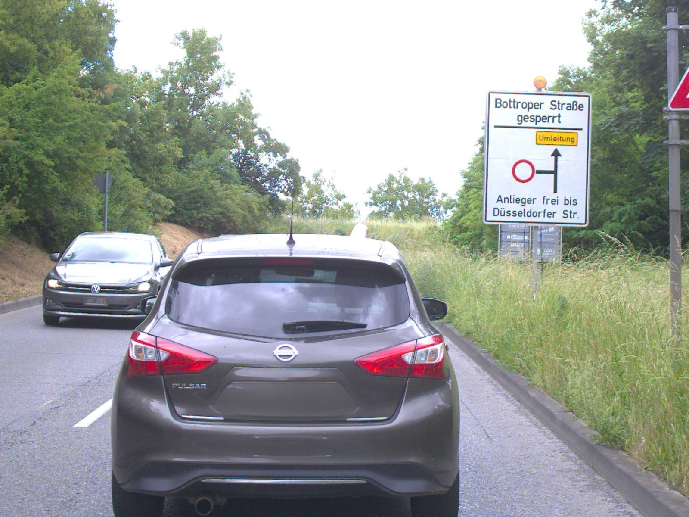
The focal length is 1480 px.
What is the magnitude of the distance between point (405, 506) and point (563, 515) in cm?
169

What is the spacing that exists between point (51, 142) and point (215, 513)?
27.8 m

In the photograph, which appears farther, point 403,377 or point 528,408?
point 528,408

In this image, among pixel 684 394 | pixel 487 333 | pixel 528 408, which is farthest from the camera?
pixel 487 333

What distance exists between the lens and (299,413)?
6942 mm

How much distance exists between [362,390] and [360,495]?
50 centimetres

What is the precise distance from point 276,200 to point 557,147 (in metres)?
53.8

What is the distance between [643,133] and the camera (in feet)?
112

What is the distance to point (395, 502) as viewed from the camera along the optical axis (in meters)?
6.87

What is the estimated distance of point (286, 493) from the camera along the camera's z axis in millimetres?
6865

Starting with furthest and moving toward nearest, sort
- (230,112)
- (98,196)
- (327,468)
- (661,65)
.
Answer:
(230,112)
(98,196)
(661,65)
(327,468)

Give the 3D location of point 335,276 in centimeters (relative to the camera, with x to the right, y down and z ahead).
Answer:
(-4, 9, 734)

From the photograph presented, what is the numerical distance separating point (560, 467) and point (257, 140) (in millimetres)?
70778

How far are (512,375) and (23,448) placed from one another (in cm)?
628

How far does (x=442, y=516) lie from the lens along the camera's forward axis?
7.36 m

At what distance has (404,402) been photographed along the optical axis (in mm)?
6967

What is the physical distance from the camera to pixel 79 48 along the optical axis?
36.5 metres

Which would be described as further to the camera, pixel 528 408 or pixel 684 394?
pixel 528 408

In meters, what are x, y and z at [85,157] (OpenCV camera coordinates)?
(-6.01, -2.32, 34.32)

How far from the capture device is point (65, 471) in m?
9.43

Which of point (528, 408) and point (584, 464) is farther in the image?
point (528, 408)

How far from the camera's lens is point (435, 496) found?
6.96 m

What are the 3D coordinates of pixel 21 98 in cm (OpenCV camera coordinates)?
(-730, -359, 3343)
